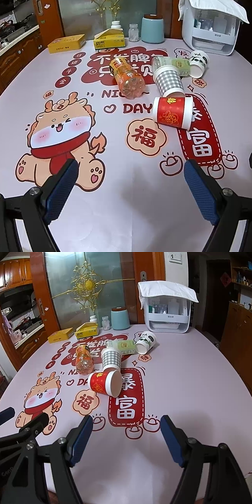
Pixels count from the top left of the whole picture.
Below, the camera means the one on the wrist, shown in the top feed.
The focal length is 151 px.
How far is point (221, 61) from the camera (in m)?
0.540
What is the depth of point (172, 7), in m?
0.581
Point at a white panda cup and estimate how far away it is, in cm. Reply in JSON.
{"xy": [198, 63], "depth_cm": 40.4}
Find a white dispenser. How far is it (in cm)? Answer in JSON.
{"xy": [211, 26], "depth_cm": 49.7}
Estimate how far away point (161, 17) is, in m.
0.553
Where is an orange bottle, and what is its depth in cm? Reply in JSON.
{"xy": [128, 77], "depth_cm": 33.9}
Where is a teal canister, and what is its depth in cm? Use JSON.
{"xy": [152, 28], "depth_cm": 57.6}
